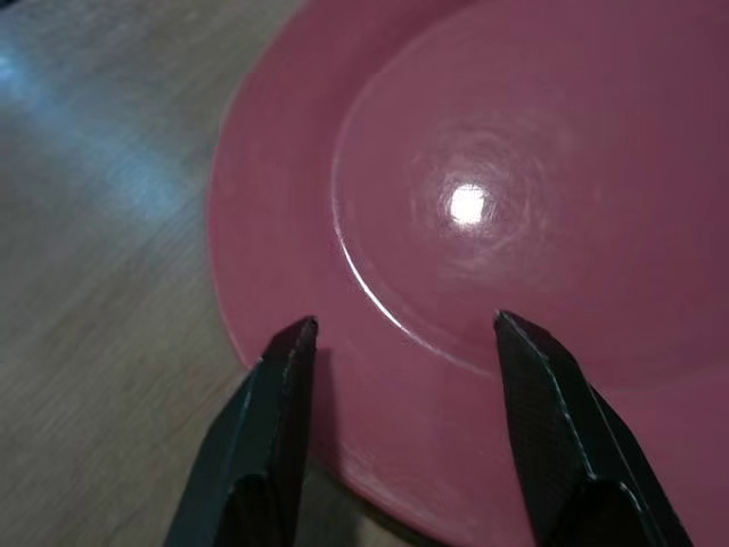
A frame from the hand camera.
Find a plate and give the pixel. If something is missing from the image, reply "not visible". (513, 171)
What's the z-distance of the tape at pixel (332, 355) from the camera? If something is missing from the image, reply "not visible". not visible
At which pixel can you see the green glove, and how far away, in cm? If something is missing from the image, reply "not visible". not visible
quick q: the spot at (551, 367) farther from cam than the spot at (611, 288)? (Y/N) N
